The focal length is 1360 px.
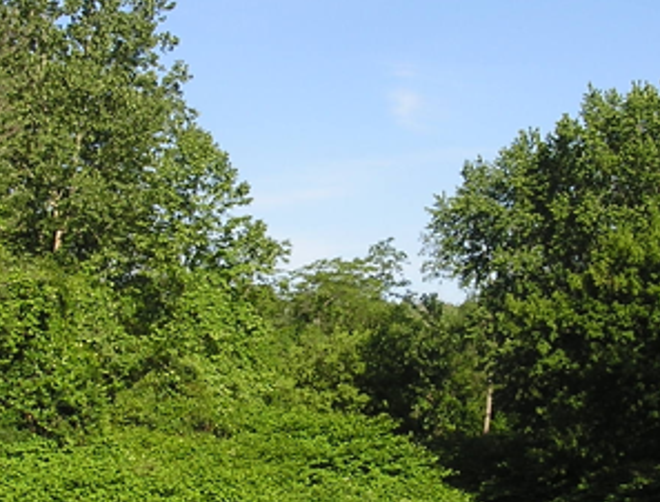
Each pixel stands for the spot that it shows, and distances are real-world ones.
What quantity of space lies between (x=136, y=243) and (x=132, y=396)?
21.1 feet

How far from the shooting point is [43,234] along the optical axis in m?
36.8

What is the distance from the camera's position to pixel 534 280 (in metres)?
45.7

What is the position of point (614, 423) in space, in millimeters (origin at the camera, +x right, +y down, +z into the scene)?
(7864, 4763, 37344)

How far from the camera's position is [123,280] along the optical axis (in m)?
37.1

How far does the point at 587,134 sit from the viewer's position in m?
46.2

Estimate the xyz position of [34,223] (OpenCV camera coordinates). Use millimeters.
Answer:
(-7954, -742, 36628)

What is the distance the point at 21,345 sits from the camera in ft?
92.3

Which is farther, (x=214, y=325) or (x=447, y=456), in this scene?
(x=447, y=456)

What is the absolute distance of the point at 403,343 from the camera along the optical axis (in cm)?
5083

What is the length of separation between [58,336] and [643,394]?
16212 mm

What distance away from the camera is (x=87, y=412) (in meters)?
28.4

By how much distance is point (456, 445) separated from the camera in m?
45.9

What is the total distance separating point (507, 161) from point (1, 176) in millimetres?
22044

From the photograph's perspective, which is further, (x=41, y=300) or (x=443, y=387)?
(x=443, y=387)

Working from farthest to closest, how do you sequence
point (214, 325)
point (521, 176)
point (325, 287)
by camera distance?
point (325, 287) > point (521, 176) > point (214, 325)

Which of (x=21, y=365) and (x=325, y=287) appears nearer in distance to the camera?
(x=21, y=365)

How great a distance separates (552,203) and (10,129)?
2001 cm

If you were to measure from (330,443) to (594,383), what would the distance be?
1136 cm

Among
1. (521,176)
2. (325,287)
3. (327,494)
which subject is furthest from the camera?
(325,287)

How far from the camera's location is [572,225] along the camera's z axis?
46.1m

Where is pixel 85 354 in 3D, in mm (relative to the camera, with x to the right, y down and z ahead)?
(-5158, 2183, 28619)

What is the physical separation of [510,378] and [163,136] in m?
13.2
